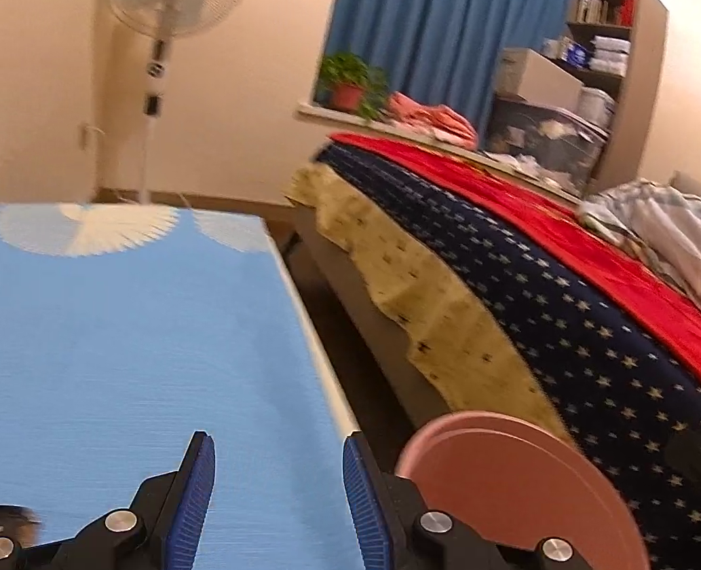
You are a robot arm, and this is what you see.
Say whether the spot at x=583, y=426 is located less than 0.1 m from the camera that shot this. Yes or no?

No.

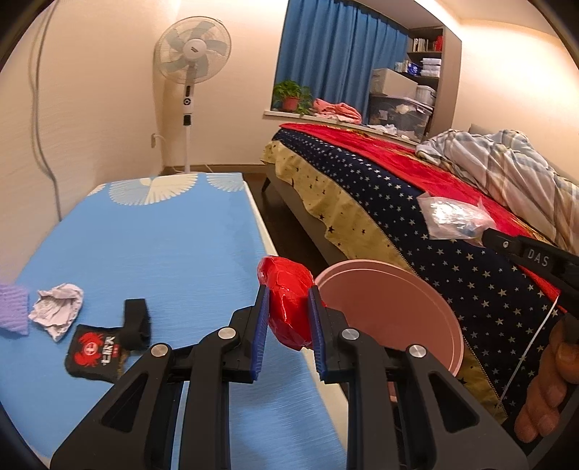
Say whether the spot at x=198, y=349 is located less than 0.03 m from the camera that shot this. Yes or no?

No.

